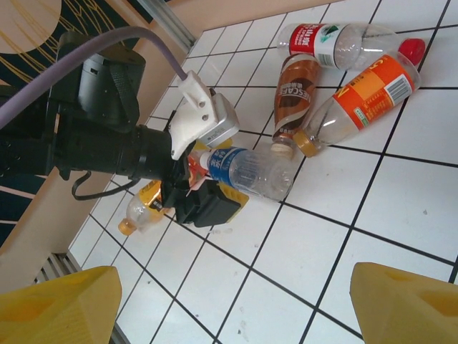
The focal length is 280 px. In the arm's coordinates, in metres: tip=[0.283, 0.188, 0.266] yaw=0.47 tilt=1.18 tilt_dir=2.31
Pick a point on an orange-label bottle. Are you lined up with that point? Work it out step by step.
Orange-label bottle: pixel (365, 97)
Spot straight below the gripper: below the image
Gap right in the image ≈ 0.065 m
Gap up in the image ≈ 0.243 m
Image right, in the arm's axes = (cos(yaw), sin(yaw)) = (cos(0.47), sin(0.47)) = (0.892, 0.453)
Image up, in the arm's axes = (-sin(yaw), cos(yaw)) = (-0.453, 0.892)
Move = gap right × image right + gap up × image up = 0.065 × (0.892, 0.453) + 0.243 × (-0.453, 0.892) = (-0.052, 0.246) m
New position = tip + move = (0.283, 0.188) + (-0.052, 0.246) = (0.231, 0.434) m
Length of the move = √((-0.052)² + 0.246²) = 0.251 m
Lined up (within 0.02 m)? 0.251 ≥ 0.02, so no
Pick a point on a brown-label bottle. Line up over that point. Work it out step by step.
Brown-label bottle: pixel (293, 93)
Spot straight below the gripper: below the image
Gap right in the image ≈ -0.015 m
Gap up in the image ≈ 0.310 m
Image right, in the arm's axes = (cos(yaw), sin(yaw)) = (cos(0.47), sin(0.47)) = (0.892, 0.453)
Image up, in the arm's axes = (-sin(yaw), cos(yaw)) = (-0.453, 0.892)
Move = gap right × image right + gap up × image up = -0.015 × (0.892, 0.453) + 0.310 × (-0.453, 0.892) = (-0.154, 0.270) m
New position = tip + move = (0.283, 0.188) + (-0.154, 0.270) = (0.129, 0.458) m
Length of the move = √((-0.154)² + 0.270²) = 0.311 m
Lined up already (within 0.02 m)? 0.311 ≥ 0.02, so no
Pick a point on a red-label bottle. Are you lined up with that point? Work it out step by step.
Red-label bottle: pixel (333, 41)
Spot straight below the gripper: below the image
Gap right in the image ≈ 0.059 m
Gap up in the image ≈ 0.359 m
Image right, in the arm's axes = (cos(yaw), sin(yaw)) = (cos(0.47), sin(0.47)) = (0.892, 0.453)
Image up, in the arm's axes = (-sin(yaw), cos(yaw)) = (-0.453, 0.892)
Move = gap right × image right + gap up × image up = 0.059 × (0.892, 0.453) + 0.359 × (-0.453, 0.892) = (-0.110, 0.347) m
New position = tip + move = (0.283, 0.188) + (-0.110, 0.347) = (0.173, 0.535) m
Length of the move = √((-0.110)² + 0.347²) = 0.364 m
Lined up (within 0.02 m)? 0.364 ≥ 0.02, so no
